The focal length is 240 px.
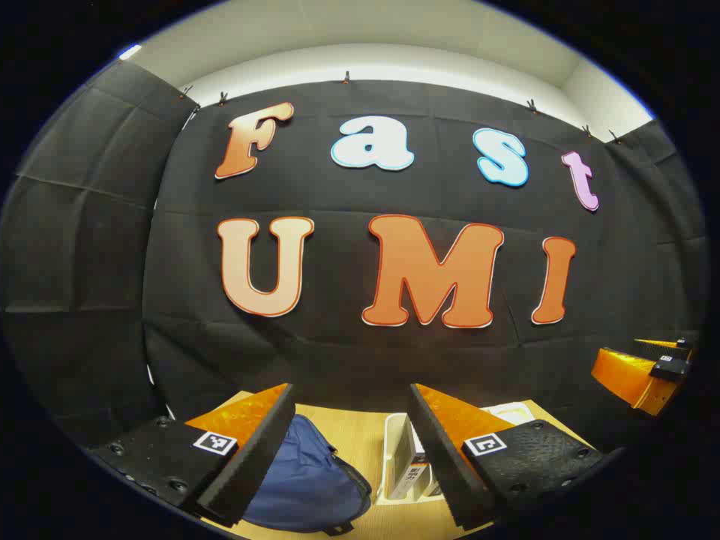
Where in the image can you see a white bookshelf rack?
[396,465]

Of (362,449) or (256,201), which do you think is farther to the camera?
(256,201)

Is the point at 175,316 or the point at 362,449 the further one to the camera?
the point at 175,316

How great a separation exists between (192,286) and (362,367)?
23.94 inches

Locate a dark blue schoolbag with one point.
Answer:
[310,480]

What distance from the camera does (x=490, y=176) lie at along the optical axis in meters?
0.587

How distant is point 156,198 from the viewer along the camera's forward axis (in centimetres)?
61.8

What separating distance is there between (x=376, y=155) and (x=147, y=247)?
85.9 cm

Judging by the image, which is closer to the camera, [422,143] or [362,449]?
[362,449]

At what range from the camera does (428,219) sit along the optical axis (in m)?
0.602

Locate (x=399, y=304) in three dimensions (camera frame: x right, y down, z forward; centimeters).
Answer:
(10.4, 10.1, 61.8)

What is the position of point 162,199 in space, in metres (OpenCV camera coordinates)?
(-0.718, -0.302, 0.620)

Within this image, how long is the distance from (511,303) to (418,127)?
669 mm

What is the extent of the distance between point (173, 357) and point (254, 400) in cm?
84.3

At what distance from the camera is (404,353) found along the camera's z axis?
65.1 cm

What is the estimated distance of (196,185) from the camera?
0.641 metres

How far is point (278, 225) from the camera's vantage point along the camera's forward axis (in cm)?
62.4

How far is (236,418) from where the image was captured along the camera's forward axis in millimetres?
81

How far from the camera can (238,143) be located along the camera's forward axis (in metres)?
0.655
